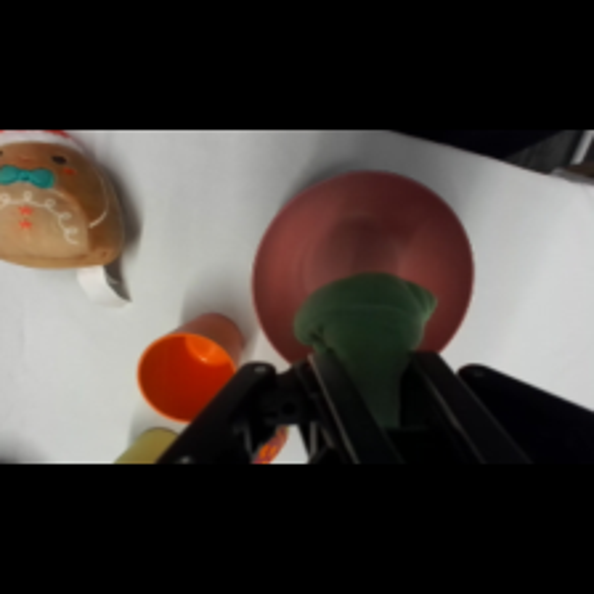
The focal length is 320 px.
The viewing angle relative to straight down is 14 deg.
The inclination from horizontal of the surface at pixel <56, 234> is 25 deg.
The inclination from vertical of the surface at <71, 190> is 43 deg.
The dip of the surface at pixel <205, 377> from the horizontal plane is 77 deg.
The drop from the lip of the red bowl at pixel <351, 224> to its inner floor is 5.7 cm.
